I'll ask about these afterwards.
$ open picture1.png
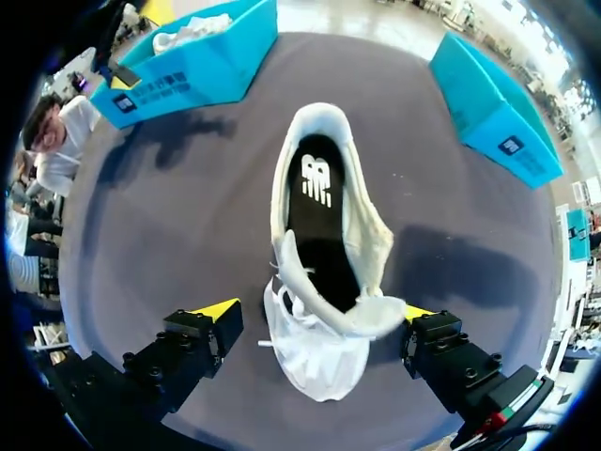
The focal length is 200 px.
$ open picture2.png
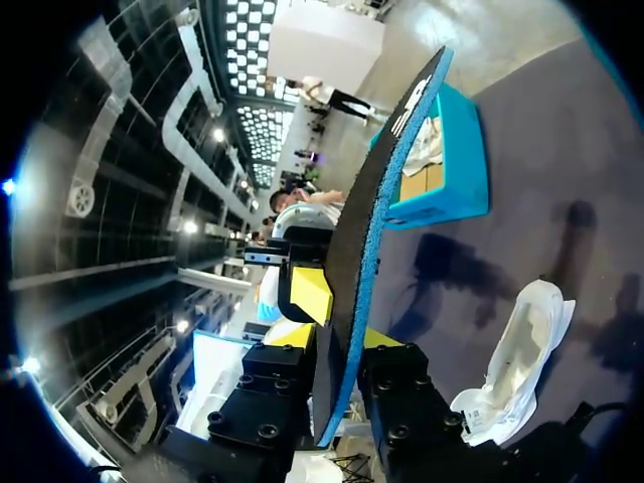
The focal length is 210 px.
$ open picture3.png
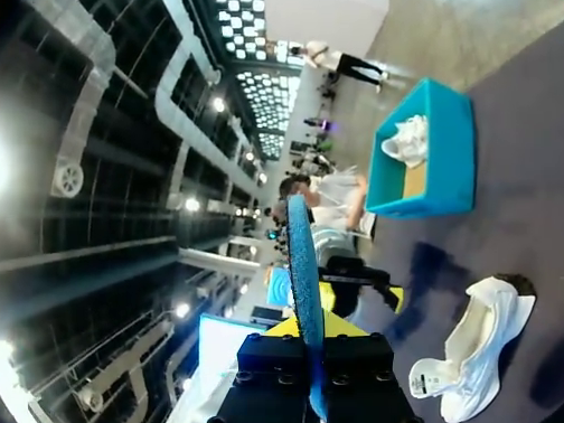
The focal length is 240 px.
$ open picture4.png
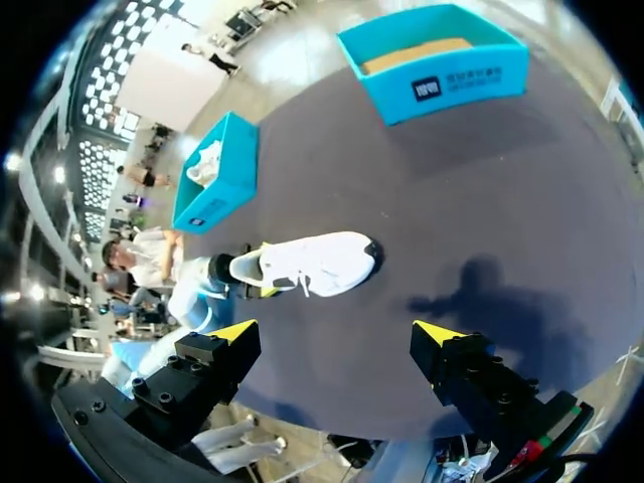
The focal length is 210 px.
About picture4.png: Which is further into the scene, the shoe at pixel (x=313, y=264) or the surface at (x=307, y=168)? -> surface at (x=307, y=168)
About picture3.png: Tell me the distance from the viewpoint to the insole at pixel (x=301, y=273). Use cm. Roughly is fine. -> 9
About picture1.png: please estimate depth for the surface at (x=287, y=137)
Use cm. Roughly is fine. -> 15
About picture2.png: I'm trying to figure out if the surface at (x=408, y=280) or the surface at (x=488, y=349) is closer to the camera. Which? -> surface at (x=488, y=349)
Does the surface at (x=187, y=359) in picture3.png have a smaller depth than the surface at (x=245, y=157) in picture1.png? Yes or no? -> no
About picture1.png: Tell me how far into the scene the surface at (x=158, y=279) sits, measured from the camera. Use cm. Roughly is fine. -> 21
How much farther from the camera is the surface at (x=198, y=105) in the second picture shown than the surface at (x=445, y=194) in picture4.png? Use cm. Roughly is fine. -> 380
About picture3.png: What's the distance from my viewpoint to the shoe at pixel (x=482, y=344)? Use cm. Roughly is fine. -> 19
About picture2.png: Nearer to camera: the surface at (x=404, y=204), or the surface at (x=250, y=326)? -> surface at (x=404, y=204)
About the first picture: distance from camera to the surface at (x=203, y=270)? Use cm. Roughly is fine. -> 22
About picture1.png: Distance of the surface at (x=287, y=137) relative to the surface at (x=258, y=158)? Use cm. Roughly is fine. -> 11
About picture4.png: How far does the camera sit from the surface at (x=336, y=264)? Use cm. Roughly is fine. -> 34
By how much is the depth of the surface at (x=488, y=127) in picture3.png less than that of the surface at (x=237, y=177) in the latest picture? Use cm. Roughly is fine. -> 18
